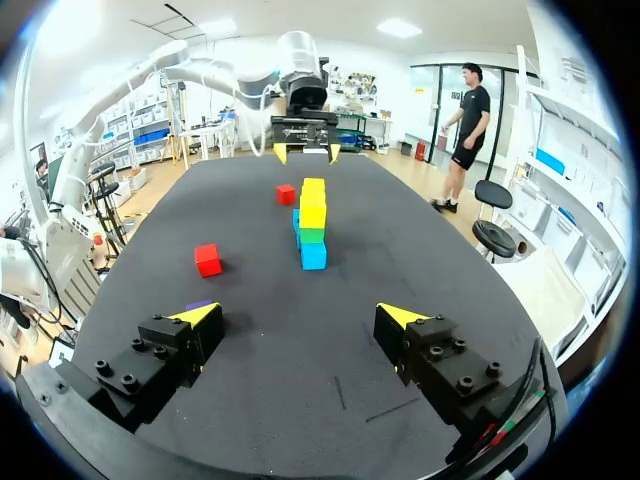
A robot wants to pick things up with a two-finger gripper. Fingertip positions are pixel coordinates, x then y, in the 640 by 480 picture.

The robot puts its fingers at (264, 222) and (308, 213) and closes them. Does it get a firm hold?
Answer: No

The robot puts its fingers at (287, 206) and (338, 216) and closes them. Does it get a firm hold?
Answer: Yes

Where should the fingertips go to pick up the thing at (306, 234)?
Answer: [[292, 212], [330, 213]]

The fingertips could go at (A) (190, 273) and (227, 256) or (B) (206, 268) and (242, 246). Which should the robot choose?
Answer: A

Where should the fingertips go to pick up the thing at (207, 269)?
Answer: [[192, 269], [228, 261]]

